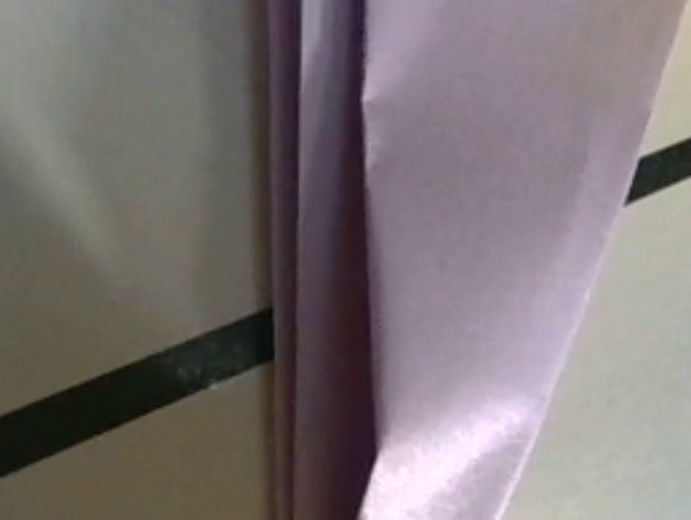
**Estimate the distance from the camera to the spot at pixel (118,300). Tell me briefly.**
About 2.7 inches from the camera.

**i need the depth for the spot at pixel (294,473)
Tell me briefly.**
Roughly 3.2 inches.

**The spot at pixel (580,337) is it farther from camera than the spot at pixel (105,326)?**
yep

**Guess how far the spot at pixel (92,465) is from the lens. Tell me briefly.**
Maybe 2.8 inches.

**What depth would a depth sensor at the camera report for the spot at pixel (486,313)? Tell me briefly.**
Estimated at 3.4 inches.

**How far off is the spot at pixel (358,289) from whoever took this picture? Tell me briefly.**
I'd say 3.1 inches.

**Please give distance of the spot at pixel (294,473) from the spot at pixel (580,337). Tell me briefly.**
About 1.3 inches, straight-line.

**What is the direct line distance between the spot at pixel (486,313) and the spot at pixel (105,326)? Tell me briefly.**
1.3 inches

